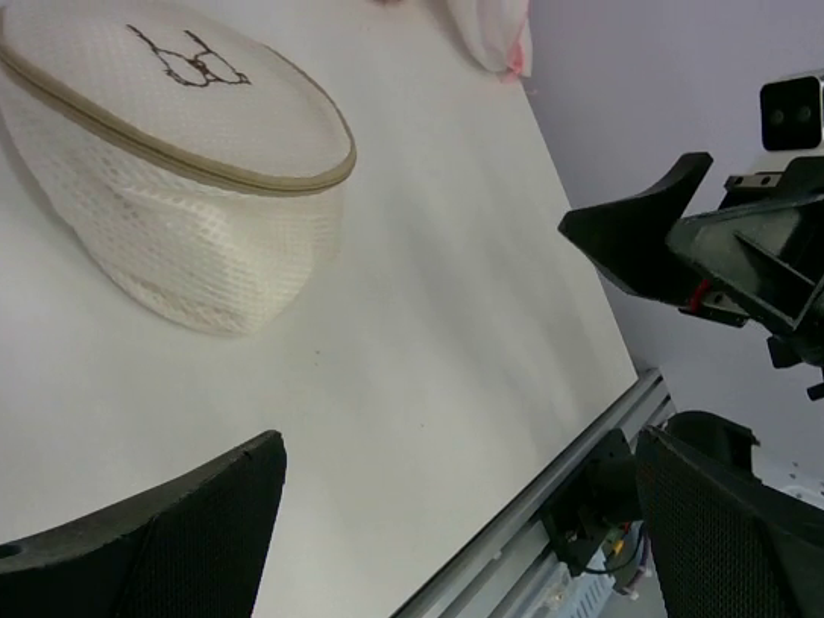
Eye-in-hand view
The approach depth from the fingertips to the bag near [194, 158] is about 0.135 metres.
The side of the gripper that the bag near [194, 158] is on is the left.
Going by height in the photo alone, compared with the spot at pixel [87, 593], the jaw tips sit higher.
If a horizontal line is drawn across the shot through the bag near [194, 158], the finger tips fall below it.
